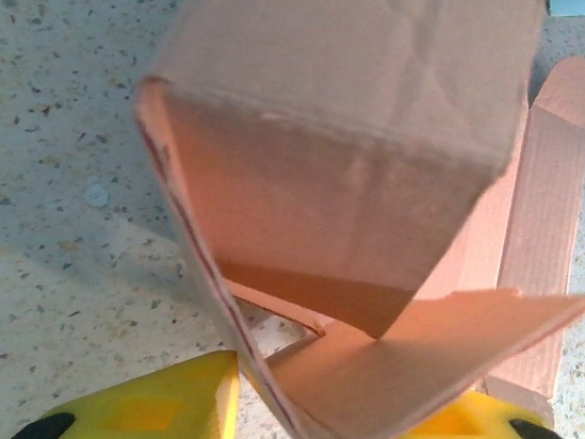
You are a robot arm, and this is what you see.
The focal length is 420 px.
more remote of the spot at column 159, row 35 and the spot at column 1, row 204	The spot at column 159, row 35.
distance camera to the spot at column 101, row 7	14.8 centimetres.
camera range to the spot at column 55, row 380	12.1 centimetres.
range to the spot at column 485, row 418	6.3 centimetres.
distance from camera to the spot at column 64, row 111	13.7 centimetres.
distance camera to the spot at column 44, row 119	13.4 centimetres.
